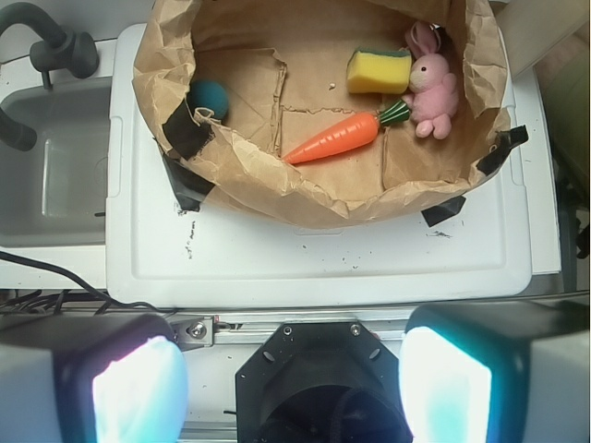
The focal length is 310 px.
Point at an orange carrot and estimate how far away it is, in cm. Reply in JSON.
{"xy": [357, 129], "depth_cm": 28.0}
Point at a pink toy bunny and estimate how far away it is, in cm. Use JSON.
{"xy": [431, 103], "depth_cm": 27.1}
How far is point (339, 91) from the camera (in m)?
0.30
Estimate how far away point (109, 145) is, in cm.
30.6
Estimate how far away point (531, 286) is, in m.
0.29
